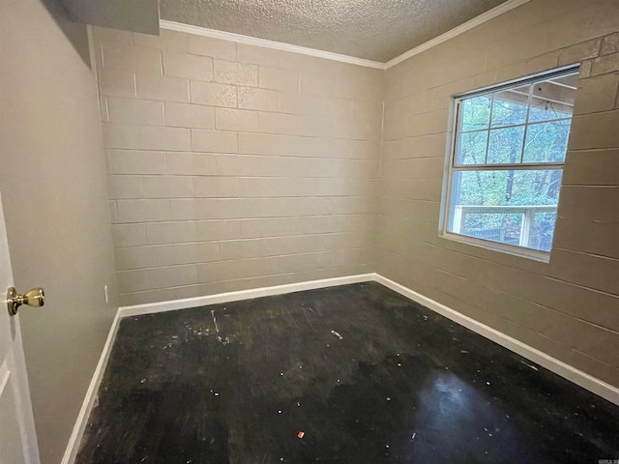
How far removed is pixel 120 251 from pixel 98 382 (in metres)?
1.23

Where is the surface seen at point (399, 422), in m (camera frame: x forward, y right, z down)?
(1.74, 0.51, 1.07)

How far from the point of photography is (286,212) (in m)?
3.46

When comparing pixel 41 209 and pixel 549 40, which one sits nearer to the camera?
pixel 41 209

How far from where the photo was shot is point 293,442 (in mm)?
1598

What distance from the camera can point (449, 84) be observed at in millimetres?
2859

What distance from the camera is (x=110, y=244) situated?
2709mm

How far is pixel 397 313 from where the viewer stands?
311cm

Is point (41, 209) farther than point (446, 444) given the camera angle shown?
No

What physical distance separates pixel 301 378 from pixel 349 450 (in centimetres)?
62

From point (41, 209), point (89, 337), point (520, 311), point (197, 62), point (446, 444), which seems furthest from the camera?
point (197, 62)

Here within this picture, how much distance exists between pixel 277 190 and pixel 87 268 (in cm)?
189

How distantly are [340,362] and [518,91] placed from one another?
2533mm

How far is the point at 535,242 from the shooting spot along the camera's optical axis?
2.37 meters

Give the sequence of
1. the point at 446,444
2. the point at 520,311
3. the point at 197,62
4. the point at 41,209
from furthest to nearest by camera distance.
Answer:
the point at 197,62, the point at 520,311, the point at 446,444, the point at 41,209

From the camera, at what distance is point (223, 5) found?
2.41 m

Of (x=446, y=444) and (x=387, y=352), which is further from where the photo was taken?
(x=387, y=352)

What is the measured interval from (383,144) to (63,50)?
3.05 meters

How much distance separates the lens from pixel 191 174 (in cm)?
298

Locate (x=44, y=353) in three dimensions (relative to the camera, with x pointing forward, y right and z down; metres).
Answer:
(1.23, -1.05, 0.48)

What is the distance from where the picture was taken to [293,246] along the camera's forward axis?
141 inches

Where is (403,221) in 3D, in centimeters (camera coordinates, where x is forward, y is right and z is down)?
(354, 107, -12)

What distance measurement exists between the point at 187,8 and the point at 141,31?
0.58m
